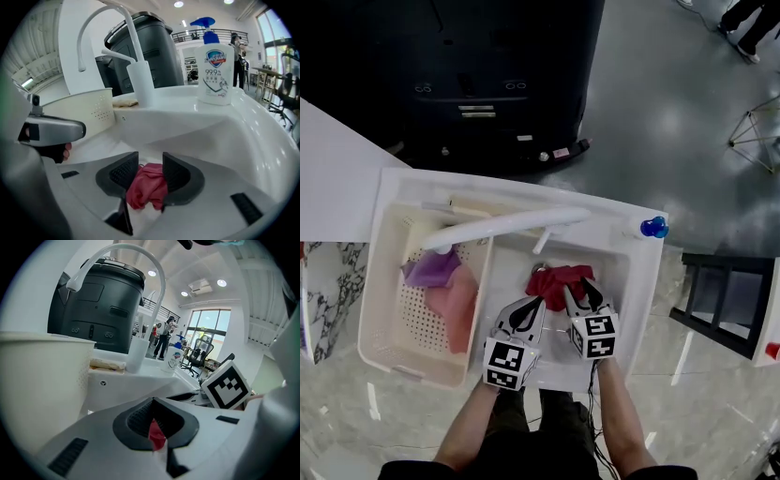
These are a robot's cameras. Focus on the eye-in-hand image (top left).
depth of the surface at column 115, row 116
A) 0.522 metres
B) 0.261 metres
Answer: B
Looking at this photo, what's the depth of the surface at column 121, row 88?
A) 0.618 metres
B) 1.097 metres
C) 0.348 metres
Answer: A
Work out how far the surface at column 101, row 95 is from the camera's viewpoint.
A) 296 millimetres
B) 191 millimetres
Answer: B
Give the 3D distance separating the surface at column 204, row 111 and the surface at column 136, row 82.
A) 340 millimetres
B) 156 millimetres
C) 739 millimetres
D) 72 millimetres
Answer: B
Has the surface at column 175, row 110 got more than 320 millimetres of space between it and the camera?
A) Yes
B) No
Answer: B
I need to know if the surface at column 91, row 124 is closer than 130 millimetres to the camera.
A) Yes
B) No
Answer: B
